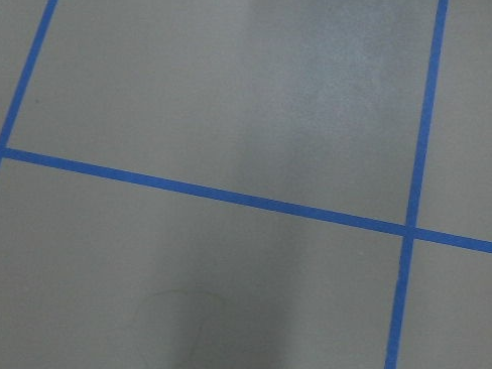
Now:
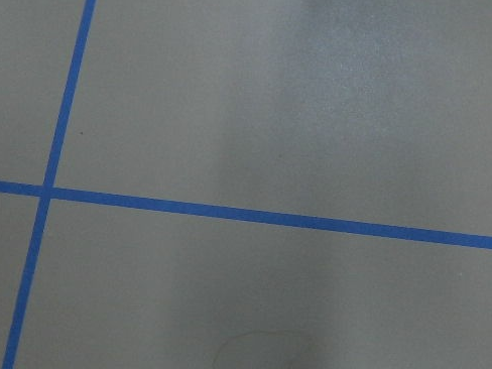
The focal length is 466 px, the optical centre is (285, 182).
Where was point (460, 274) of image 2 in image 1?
[360, 253]
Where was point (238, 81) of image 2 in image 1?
[184, 67]
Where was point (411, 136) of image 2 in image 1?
[331, 130]
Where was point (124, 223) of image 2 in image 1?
[67, 185]
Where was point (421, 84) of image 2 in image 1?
[345, 85]
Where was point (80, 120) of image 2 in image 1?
[37, 90]
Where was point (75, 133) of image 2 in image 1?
[31, 101]
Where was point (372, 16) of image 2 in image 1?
[309, 22]
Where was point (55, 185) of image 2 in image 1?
[8, 145]
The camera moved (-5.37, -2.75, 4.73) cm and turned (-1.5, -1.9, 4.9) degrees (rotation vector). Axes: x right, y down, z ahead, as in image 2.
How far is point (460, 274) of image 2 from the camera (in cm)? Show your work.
Same point in image 1: (360, 253)
Lens distortion: small
Corrected for the turn = (360, 253) rotated by (1.5, 1.9, -4.9) degrees = (381, 234)
Disparity in x = 381 - 460 = -79 px
Pixels from centre = 381 - 285 = 96 px
Depth = (focal length * move right - pixels from centre * move ahead) / disparity = (466 * (-5.37) - 96 * 4.73) / (-79) = (-2502.42 - 454.08) / (-79) = -2956.5 / (-79) = 37.4 cm
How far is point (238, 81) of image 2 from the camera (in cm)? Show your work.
Same point in image 1: (184, 67)
Lens distortion: small
Corrected for the turn = (184, 67) rotated by (1.5, 1.9, -4.9) degrees = (190, 63)
Disparity in x = 190 - 238 = -48 px
Pixels from centre = 190 - 285 = -95 px
Depth = (focal length * move right - pixels from centre * move ahead) / disparity = (466 * (-5.37) - (-95) * 4.73) / (-48) = (-2502.42 - (-449.35)) / (-48) = -2053.07 / (-48) = 42.8 cm
